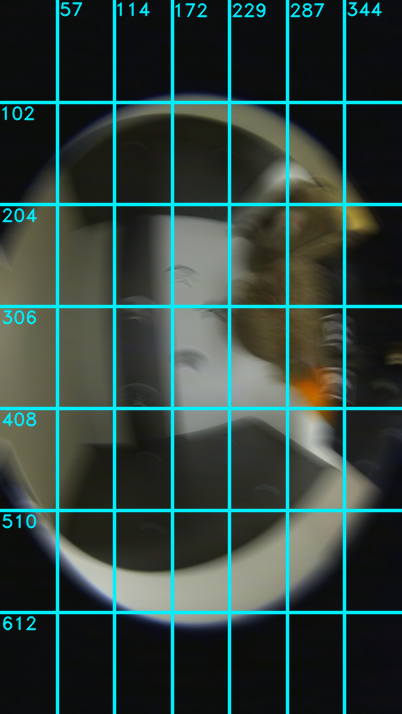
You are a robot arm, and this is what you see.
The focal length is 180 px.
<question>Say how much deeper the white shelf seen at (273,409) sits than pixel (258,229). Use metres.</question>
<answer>0.12</answer>
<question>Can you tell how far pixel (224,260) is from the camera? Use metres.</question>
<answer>0.33</answer>
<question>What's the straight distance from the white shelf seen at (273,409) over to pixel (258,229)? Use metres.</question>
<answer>0.30</answer>
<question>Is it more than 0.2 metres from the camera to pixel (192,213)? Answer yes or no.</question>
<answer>yes</answer>
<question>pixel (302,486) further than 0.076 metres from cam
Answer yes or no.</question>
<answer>yes</answer>
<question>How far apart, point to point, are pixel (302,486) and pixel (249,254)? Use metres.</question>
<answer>0.33</answer>
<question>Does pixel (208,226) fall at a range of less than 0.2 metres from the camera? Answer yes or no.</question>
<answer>no</answer>
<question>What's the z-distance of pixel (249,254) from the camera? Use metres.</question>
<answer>0.23</answer>
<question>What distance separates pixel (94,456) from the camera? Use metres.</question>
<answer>0.22</answer>
